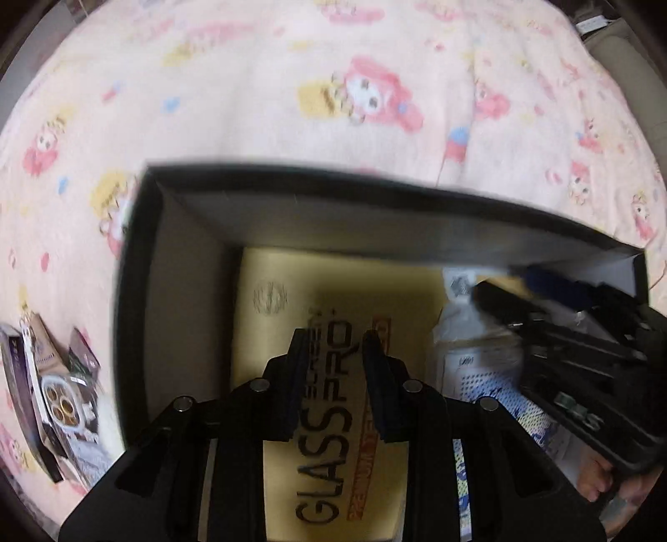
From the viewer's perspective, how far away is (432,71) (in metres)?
0.208

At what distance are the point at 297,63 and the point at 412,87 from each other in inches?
4.75

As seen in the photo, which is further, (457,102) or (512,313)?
(457,102)

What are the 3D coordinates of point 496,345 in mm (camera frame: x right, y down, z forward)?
(120, 52, 152)

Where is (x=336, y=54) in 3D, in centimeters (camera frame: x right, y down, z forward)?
(0.5, -23.7, 20.0)

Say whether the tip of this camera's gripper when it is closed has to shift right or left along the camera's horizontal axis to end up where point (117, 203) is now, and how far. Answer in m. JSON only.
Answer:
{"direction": "left", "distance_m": 0.195}

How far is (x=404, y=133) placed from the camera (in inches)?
7.51

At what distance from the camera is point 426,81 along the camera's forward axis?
0.204 meters

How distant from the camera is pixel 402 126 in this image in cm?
19.2

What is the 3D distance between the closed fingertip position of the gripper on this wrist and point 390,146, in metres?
0.158

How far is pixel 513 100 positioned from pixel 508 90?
23 mm

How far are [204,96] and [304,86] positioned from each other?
3.95 inches

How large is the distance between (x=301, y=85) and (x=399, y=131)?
10.3 centimetres

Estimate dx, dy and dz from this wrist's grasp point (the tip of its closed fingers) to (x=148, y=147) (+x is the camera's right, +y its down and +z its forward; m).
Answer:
(-0.173, -0.155, 0.043)

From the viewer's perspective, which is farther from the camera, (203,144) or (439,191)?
(203,144)

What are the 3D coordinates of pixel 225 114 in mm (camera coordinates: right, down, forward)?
(-95, -144, 183)

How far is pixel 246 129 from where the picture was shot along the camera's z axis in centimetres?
18.3

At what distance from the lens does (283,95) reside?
189 millimetres

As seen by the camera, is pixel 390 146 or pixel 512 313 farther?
pixel 390 146

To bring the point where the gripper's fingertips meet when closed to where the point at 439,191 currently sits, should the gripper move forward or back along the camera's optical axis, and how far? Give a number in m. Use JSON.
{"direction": "back", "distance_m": 0.032}

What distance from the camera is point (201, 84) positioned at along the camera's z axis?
18.4cm

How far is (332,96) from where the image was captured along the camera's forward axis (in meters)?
0.192

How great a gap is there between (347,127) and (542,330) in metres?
0.200

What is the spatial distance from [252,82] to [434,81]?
19.3cm

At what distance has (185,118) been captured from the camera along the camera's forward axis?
0.179 metres
